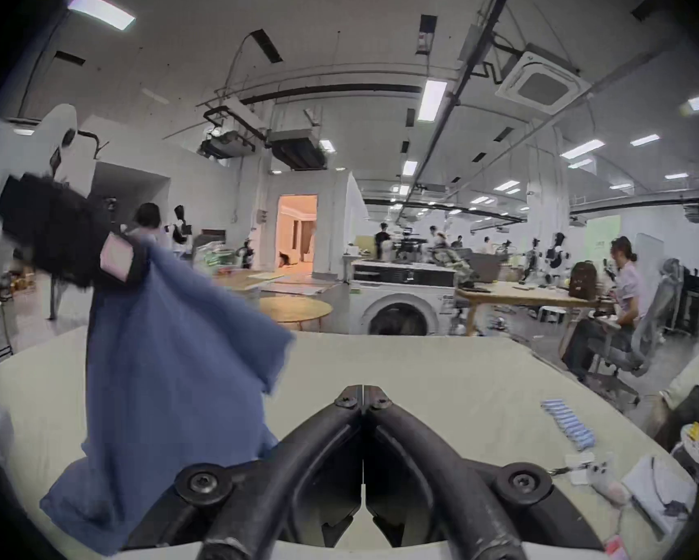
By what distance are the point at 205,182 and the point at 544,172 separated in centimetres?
877.7

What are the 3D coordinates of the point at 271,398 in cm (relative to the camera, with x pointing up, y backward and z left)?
(-27.7, -48.2, 18.7)

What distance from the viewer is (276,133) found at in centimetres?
452.3

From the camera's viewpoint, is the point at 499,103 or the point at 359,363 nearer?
the point at 359,363

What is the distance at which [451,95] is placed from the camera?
279.7 cm

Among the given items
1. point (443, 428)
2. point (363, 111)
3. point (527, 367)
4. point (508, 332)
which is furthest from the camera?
point (363, 111)

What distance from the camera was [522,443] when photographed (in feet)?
0.97

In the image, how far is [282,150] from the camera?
188.76 inches

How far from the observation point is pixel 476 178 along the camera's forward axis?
717.2 centimetres

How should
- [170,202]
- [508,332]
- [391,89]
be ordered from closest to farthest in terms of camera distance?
[508,332] < [391,89] < [170,202]

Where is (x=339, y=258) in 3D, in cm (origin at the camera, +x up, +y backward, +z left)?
(58.5, -625.0, 26.1)

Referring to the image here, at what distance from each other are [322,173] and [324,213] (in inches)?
45.68

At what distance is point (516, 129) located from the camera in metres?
4.88

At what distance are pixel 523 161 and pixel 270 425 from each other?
317.87 inches

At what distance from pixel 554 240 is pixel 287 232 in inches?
301.12

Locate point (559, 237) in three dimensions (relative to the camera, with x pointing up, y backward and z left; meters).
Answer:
(0.750, -2.801, -3.536)

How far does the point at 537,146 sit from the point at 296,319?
7.34 m

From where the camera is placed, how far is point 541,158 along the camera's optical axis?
4.29m

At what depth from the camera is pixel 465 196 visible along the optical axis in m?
7.35

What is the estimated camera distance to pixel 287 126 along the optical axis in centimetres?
582.6

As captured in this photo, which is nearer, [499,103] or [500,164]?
[499,103]

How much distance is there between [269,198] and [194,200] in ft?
7.41

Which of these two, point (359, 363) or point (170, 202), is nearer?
point (359, 363)
